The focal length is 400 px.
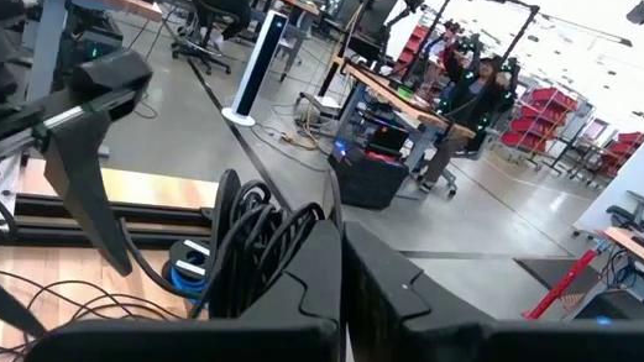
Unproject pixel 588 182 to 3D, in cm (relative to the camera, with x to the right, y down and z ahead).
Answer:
(349.5, 1.4, 539.0)

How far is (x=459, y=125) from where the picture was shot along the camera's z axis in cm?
336.6

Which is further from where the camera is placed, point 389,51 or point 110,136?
point 389,51

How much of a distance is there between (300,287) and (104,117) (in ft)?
0.542

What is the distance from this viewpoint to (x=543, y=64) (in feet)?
17.092

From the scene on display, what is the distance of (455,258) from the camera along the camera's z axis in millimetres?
2980

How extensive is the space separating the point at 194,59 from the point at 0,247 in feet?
13.859

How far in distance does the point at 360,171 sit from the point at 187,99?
159.6 cm

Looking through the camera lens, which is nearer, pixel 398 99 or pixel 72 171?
pixel 72 171

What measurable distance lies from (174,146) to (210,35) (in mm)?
2170

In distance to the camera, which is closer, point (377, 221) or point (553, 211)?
point (377, 221)

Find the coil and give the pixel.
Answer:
(303, 218)

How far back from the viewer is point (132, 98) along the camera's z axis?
224 mm

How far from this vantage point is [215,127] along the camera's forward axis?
3.052m

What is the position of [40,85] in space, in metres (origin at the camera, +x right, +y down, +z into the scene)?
(-1.301, -0.439, 1.738)

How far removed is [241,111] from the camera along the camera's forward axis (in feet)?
11.108

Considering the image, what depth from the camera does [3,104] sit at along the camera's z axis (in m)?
0.164

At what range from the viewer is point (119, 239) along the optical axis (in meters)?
0.192
